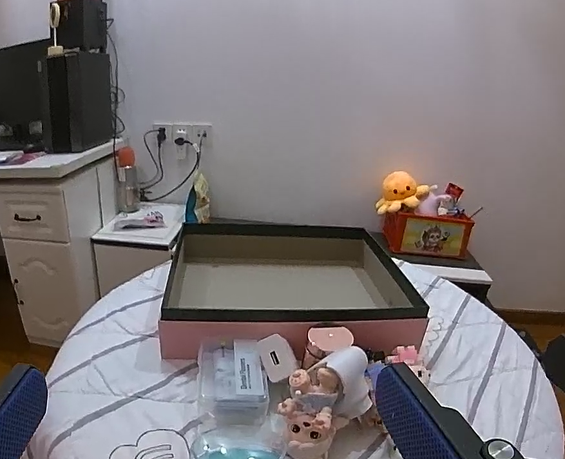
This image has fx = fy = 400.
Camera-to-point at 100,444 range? 0.26 m
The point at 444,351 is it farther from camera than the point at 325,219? nope
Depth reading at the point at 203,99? 1.51 m
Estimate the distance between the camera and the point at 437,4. 1.34 m
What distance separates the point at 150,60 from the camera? 1.45 m
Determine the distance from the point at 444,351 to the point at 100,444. 0.37 m
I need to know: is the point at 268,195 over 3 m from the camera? nope
